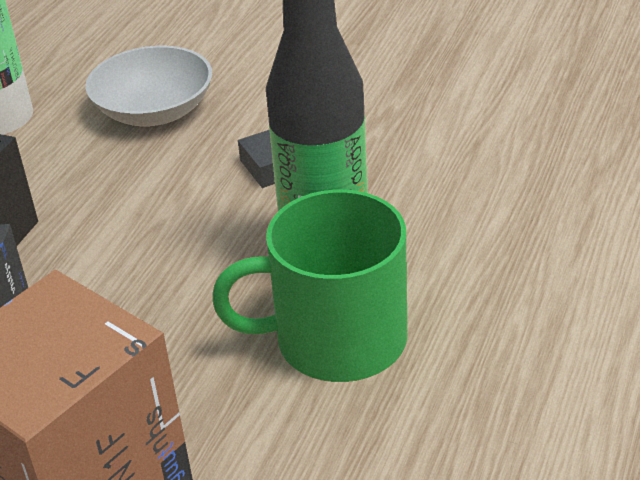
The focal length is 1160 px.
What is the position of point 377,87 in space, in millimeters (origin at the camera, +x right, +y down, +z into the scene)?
(48, -126, 959)

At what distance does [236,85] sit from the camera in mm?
974

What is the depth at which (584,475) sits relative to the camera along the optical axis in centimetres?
64.2

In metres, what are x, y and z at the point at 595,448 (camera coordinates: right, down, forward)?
(0.156, 0.118, 0.656)

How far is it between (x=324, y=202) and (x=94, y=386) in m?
0.290

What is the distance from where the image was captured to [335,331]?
2.228 feet

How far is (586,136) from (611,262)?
14.7 centimetres

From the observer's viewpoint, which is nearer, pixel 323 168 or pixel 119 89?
pixel 323 168

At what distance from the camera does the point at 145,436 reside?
1.622ft

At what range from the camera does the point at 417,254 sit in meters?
0.794

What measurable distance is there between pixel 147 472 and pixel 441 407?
23.3 centimetres

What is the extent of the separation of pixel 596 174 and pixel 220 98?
313mm

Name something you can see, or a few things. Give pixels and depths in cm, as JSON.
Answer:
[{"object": "mug", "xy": [330, 308], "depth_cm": 66.8}]

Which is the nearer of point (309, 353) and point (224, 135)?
point (309, 353)

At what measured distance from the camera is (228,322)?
0.706 meters

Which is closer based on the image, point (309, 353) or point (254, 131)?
point (309, 353)

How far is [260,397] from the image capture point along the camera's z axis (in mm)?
701

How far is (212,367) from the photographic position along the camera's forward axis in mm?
722
